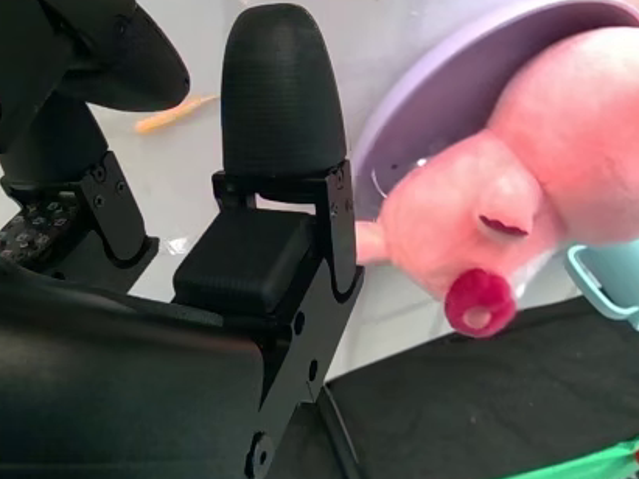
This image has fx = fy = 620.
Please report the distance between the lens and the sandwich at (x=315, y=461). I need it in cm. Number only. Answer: No sandwich in view.
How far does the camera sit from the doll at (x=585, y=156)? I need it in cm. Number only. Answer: 28.0
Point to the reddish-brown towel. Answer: Not found.
